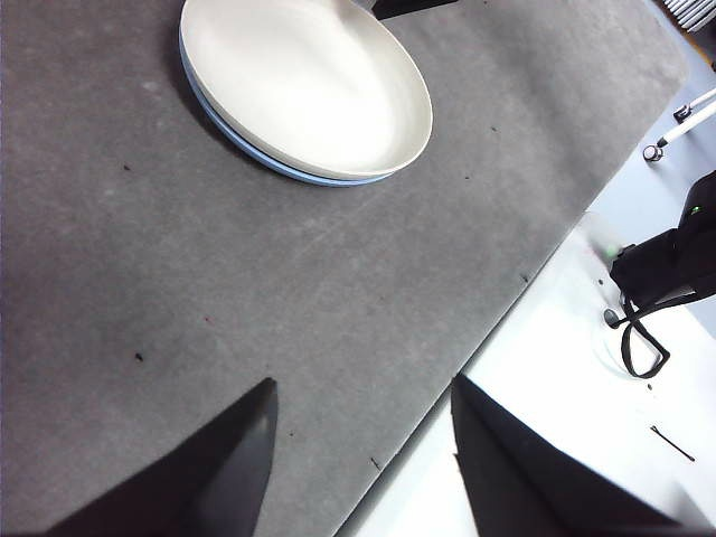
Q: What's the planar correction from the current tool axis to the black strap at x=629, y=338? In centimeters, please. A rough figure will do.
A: Right 25cm, down 16cm
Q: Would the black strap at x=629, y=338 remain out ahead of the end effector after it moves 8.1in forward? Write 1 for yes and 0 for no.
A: 1
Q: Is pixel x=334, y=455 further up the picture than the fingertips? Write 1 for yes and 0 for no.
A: 0
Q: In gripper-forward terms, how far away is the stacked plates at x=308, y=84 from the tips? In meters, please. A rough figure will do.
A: 0.34m
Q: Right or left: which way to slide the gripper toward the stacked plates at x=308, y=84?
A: Left
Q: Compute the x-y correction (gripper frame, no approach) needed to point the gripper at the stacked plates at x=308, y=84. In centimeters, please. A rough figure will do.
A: Left 5cm, up 7cm
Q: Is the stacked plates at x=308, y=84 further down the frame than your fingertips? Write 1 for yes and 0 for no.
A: 0
